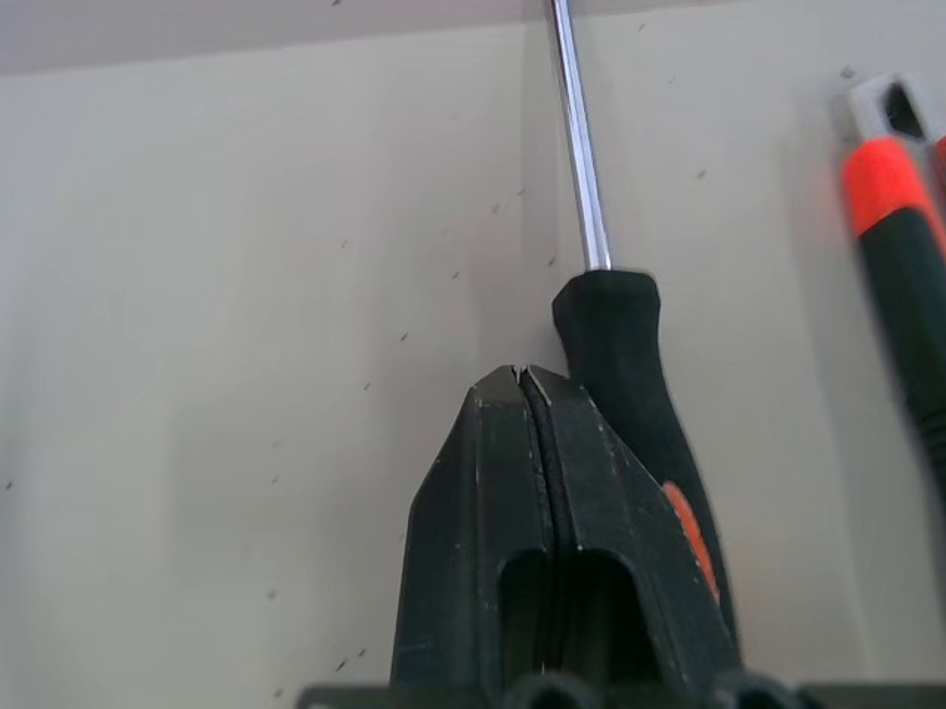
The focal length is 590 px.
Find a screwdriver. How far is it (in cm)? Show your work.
Location: (606, 310)
Edge pixels: (562, 340), (658, 317)
Apparent span = √((658 - 562)² + (340 - 317)²) = 99 px
Actual span ≈ 1.8 cm
Depth = focal length × actual span / apparent span = 590 × 1.8 / 99 = 10.7 cm
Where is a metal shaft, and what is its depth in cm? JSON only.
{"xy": [572, 95], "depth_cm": 13.7}
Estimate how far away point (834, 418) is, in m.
0.113
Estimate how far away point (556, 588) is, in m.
0.062
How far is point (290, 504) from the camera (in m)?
0.108
